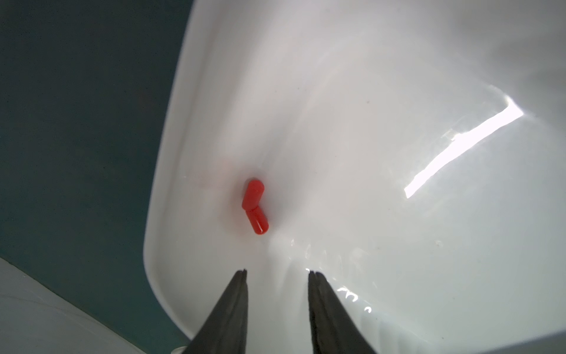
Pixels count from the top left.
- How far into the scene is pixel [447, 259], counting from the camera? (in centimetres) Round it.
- Around 11 cm
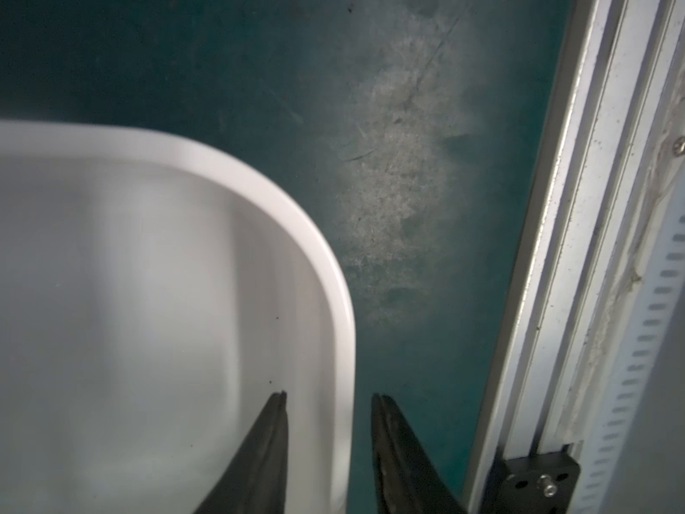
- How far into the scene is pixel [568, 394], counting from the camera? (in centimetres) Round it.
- Around 21 cm
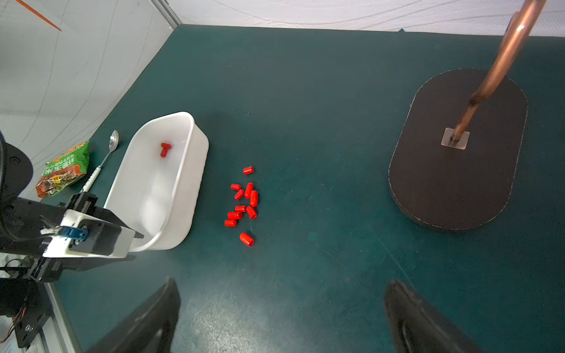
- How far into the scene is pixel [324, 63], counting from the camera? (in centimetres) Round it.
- Around 45 cm
